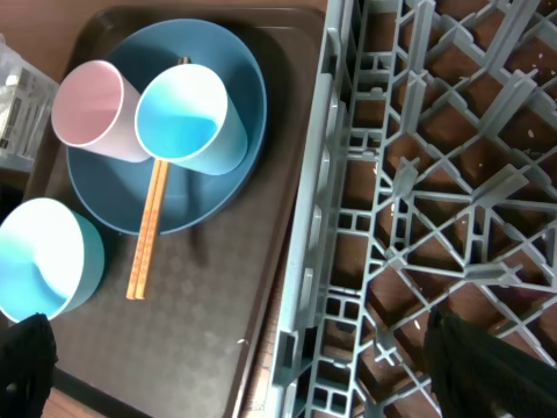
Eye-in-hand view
Suppose the image is mirrored so that its top and bottom trade places. Is the light blue cup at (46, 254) then on the right or left side?
left
Which way should a virtual pan shift the view, left or right, so that the light blue cup drifts toward the centre?
left
